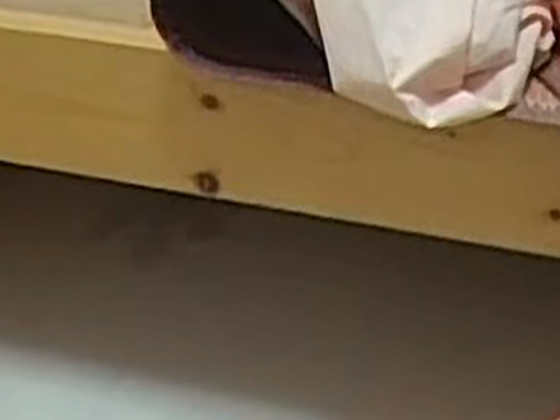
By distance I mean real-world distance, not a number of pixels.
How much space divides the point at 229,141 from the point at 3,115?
8.01 inches

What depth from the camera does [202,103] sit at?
851 millimetres

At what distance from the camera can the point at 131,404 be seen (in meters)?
1.12

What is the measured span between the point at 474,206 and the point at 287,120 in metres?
0.14

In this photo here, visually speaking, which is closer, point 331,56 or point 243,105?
point 331,56

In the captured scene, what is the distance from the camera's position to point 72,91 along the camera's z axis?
0.91 m

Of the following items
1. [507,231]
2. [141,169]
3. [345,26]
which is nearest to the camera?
[345,26]

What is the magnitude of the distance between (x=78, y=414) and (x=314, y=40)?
1.636 feet

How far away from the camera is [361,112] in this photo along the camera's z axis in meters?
0.76

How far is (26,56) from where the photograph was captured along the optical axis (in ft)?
3.00

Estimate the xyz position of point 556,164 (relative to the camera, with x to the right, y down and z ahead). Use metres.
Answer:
(0.177, -0.029, 0.738)

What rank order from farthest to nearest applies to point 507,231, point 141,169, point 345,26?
point 141,169 → point 507,231 → point 345,26

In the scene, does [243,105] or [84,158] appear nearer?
[243,105]

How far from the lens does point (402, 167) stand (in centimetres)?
78.2

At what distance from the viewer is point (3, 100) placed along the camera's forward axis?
939 mm

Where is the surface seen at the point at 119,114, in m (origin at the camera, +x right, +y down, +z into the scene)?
(-0.121, -0.073, 0.897)

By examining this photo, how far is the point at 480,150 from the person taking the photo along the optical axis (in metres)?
0.74

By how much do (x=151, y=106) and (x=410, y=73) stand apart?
23.4 centimetres

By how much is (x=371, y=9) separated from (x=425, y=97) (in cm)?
6.9

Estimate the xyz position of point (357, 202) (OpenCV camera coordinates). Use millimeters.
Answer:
(55, -5, 838)

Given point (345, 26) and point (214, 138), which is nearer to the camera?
point (345, 26)

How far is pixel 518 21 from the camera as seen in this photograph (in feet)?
2.34

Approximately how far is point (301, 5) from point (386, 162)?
0.12 m
